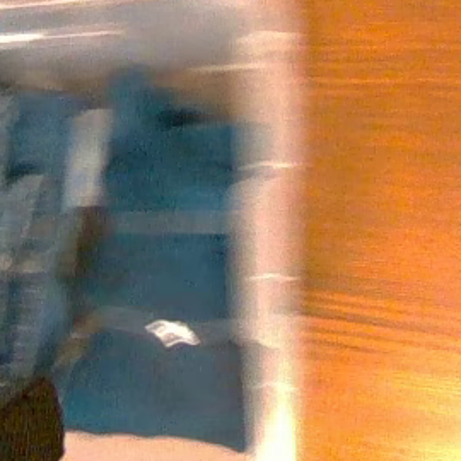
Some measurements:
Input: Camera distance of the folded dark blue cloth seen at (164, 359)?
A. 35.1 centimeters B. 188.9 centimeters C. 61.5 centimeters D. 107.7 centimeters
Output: A
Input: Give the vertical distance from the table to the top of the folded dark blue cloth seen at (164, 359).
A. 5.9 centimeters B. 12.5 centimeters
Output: A
